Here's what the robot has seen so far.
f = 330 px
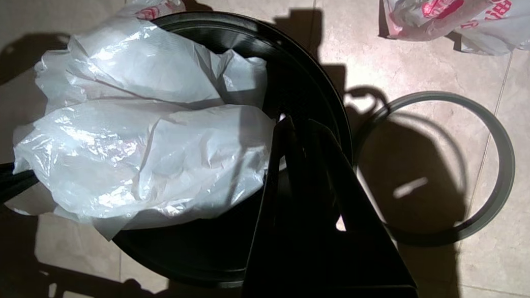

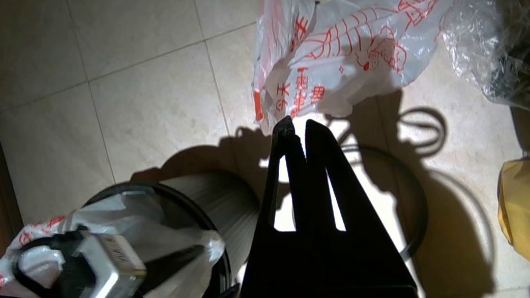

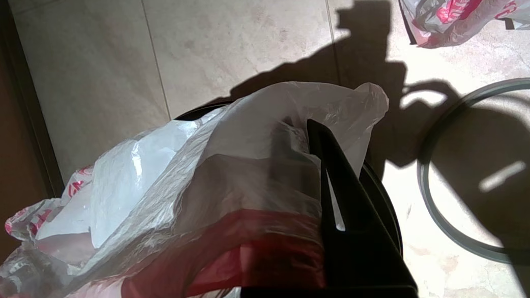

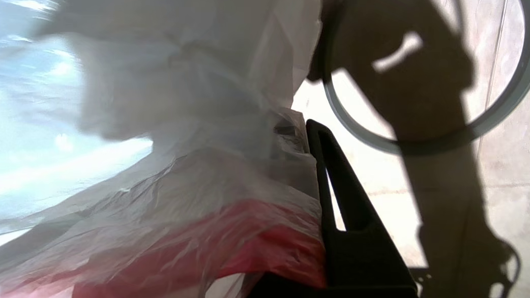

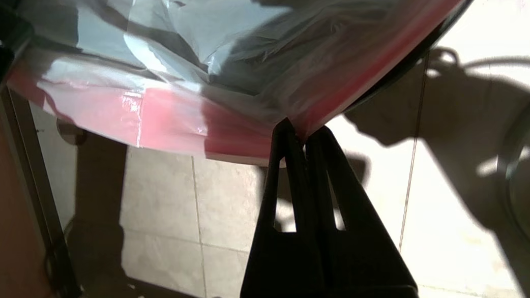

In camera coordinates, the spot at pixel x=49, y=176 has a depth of 59.7 cm.
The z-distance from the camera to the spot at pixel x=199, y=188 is 49.6 cm.
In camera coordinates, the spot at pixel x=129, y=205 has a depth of 55.4 cm.
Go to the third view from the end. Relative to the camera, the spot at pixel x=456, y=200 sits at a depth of 46.2 cm.
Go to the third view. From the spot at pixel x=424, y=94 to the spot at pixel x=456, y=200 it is 16.2 cm.
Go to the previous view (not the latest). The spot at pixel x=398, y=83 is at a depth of 40.3 cm.
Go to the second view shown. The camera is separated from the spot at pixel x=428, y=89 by 58.6 cm.
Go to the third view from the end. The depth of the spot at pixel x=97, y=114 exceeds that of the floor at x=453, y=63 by 21.5 cm.
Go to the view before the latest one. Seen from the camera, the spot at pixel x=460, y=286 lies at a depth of 53.7 cm.
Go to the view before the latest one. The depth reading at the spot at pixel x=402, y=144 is 44.0 cm.
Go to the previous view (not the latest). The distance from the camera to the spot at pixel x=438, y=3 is 35.8 cm.
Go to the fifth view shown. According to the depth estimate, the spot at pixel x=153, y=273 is 59.2 cm from the camera.
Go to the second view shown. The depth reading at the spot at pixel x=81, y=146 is 79.3 cm.
